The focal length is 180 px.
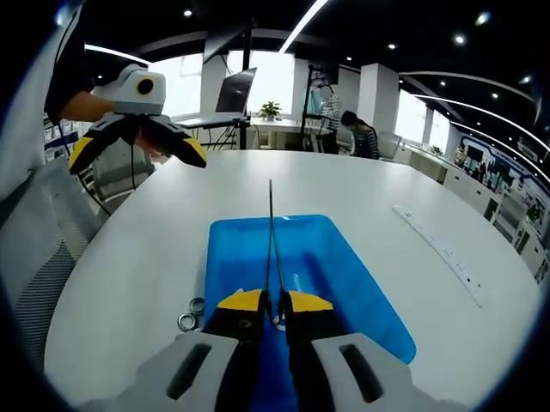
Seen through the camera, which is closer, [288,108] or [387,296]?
[387,296]

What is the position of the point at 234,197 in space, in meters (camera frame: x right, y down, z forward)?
(-0.077, -0.022, 0.326)

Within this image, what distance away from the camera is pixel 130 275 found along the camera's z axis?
0.488ft

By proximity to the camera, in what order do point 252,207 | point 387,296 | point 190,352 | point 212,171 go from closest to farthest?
1. point 190,352
2. point 387,296
3. point 252,207
4. point 212,171

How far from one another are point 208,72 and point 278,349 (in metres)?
4.749

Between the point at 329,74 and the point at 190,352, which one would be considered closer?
the point at 190,352

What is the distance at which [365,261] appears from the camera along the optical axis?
206 millimetres

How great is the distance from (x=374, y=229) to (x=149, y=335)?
0.329 meters

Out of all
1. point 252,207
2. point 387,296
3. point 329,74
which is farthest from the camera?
point 329,74

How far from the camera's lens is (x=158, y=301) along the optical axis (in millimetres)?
133

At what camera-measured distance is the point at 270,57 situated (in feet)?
10.145

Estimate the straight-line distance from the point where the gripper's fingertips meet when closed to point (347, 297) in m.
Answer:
0.064

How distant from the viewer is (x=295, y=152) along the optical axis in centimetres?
69.0

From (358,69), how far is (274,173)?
16.264 feet

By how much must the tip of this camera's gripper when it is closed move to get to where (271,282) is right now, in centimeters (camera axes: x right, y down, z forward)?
(-0.9, 1.2, 4.6)

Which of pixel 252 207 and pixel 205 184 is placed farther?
pixel 205 184

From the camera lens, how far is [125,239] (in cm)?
19.5

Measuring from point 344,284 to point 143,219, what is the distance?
30.3 cm

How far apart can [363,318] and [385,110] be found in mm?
4412

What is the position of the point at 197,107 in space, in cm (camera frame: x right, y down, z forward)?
(-185.9, -240.0, 348.7)

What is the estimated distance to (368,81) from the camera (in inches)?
115.85

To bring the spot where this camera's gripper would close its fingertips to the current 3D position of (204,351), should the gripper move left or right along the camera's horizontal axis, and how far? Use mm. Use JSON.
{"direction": "left", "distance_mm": 30}

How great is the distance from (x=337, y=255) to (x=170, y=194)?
0.324 metres

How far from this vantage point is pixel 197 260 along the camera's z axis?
18.9cm

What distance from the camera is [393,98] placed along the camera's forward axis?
2912mm

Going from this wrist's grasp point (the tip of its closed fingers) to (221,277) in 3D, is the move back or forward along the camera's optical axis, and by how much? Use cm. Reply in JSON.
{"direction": "forward", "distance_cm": 4.1}

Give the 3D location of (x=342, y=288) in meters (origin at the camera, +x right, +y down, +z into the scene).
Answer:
(0.062, 0.074, 0.150)
